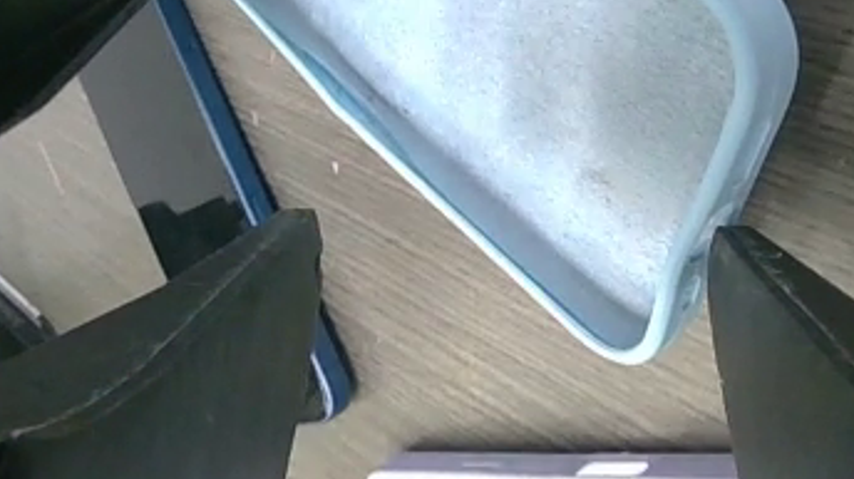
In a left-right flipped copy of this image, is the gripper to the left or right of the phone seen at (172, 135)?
left

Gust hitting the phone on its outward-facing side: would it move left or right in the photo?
right

